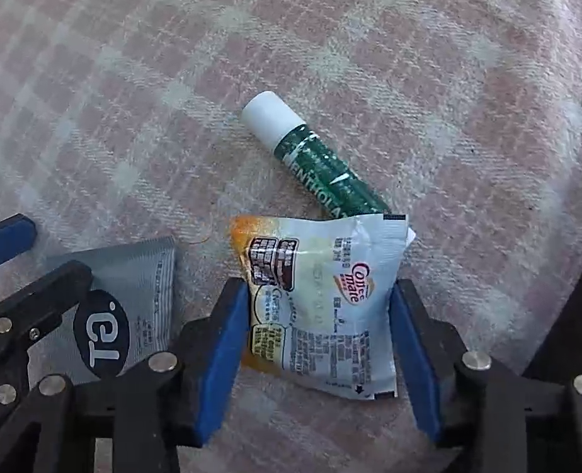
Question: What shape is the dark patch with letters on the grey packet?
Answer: An oval.

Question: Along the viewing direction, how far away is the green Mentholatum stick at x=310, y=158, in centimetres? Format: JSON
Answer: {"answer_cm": 12.0}

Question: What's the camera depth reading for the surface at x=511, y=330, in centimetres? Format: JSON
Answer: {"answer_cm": 11.7}

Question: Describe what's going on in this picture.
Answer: A gripper with blue fingertips is positioned around a small printed Coffee-mate packet on a checked pink and white fabric. A green tube with a white cap lies just behind the packet, and a grey packet is to the left.

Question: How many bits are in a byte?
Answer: Eight bits.

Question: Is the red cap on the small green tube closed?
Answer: The cap is white, not red.

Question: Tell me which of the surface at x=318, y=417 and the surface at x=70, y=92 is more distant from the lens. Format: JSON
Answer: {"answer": "surface at x=70, y=92"}

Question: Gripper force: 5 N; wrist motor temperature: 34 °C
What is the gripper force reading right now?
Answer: The gripper force reads 5 N.

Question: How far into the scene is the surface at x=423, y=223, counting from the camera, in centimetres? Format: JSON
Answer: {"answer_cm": 12.5}

